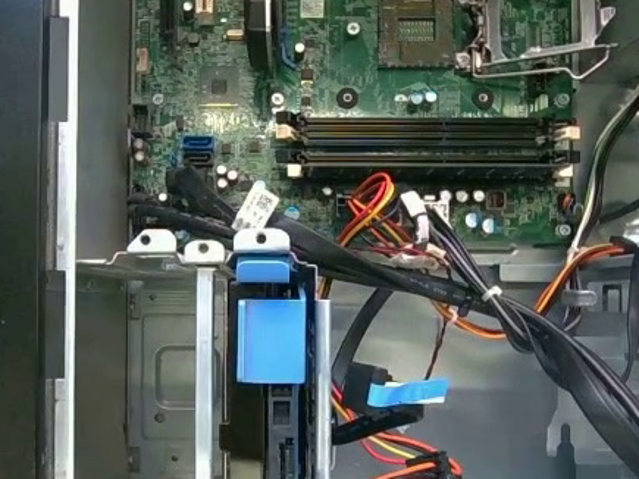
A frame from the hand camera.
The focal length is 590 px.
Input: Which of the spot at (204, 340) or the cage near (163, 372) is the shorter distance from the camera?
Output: spot at (204, 340)
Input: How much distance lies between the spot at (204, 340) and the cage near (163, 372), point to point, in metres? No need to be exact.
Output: 0.16
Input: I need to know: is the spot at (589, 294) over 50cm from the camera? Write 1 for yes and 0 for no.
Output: 0
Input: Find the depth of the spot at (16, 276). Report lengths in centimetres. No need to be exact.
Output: 16
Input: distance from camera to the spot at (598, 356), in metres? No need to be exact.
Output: 0.28
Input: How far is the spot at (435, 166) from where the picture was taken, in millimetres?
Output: 299
